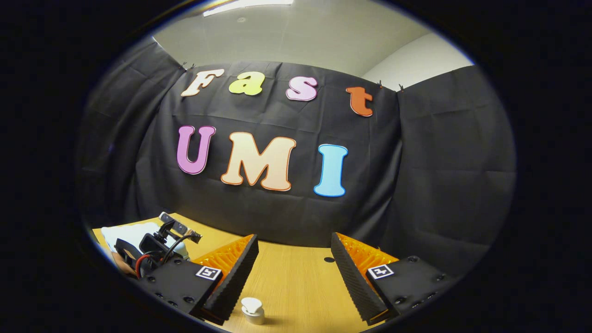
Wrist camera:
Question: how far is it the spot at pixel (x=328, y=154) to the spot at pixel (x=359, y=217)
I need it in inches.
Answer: 19

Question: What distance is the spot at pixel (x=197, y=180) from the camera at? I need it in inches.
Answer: 28

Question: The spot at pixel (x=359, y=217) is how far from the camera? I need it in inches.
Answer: 33

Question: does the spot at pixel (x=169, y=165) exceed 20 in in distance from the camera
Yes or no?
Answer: yes

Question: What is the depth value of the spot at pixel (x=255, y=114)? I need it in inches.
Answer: 32

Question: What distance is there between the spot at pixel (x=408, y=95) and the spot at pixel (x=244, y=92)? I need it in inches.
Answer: 51

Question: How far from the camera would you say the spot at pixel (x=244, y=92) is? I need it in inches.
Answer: 33

